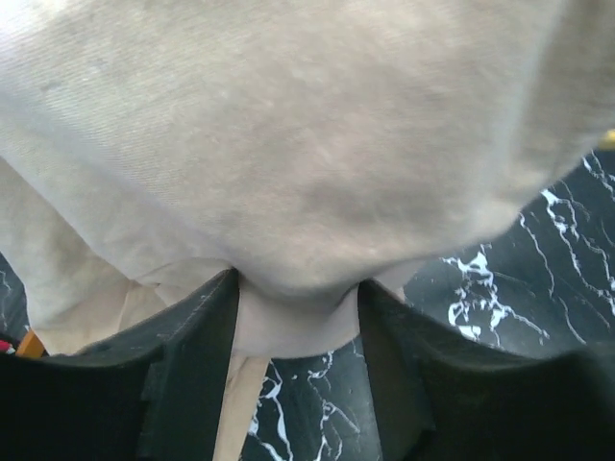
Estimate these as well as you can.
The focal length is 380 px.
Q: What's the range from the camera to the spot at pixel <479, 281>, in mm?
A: Its depth is about 358 mm.
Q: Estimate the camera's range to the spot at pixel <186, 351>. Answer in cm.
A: It's 7.8 cm away.
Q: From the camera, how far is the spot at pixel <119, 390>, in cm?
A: 5.1 cm, roughly.
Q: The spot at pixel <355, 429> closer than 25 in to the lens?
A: yes
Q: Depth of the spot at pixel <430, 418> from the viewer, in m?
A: 0.060 m from the camera.
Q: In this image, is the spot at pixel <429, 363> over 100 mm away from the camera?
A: no
